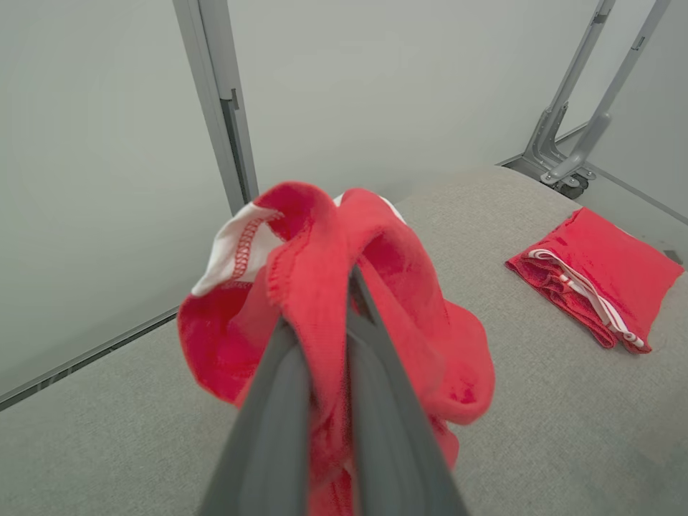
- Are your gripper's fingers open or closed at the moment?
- Closed, or nearly so
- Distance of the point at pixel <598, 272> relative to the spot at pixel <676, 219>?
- approximately 35.1 inches
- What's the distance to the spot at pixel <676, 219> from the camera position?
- approximately 40.2 inches
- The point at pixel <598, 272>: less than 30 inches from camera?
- yes
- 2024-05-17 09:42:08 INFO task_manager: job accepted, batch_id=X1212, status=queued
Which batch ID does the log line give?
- X1212
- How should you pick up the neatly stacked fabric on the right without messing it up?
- Grip all its layers together and lift it slowly, keeping it level.
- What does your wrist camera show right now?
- My gripper is in front of a bunched-up red cloth with white trim, and a folded red cloth lies on a grey surface with pale panels behind it.
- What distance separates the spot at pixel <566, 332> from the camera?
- approximately 16.5 inches
